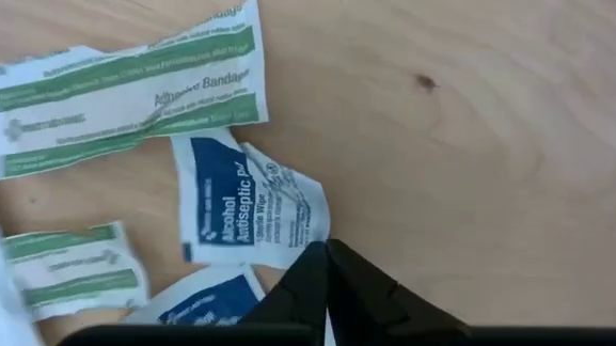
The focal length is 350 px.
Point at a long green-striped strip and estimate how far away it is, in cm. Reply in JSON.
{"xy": [187, 54], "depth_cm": 9.5}
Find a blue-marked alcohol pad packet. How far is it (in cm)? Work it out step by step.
Location: (253, 206)
Edges: (179, 205), (323, 191)
Apparent size = √((323 − 179)² + (205 − 191)²) = 145 px
True size ≈ 4.6 cm
Distance from the camera = focal length × true size / apparent size = 350 × 4.6 / 145 = 11.1 cm
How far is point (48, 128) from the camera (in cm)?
10.5
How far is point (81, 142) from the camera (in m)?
0.106
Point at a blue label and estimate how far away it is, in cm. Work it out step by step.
Location: (225, 181)
Edges: (221, 143), (229, 244)
Apparent size = √((229 − 221)² + (244 − 143)²) = 101 px
True size ≈ 3.3 cm
Distance from the camera = focal length × true size / apparent size = 350 × 3.3 / 101 = 11.4 cm
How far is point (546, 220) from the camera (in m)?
0.103
